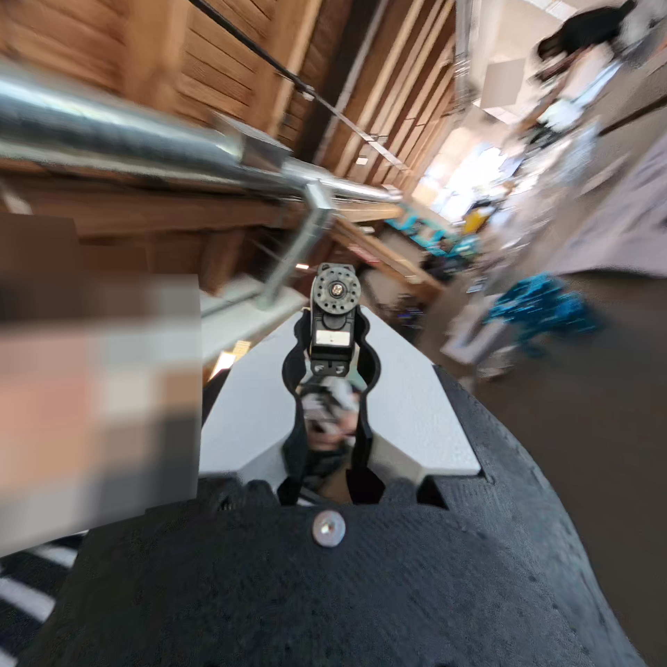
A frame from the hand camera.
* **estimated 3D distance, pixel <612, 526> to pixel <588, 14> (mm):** 5038
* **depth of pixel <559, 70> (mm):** 3282
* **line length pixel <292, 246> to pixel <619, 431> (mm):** 3716
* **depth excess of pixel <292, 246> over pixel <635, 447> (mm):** 3469
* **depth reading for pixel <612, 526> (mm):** 127
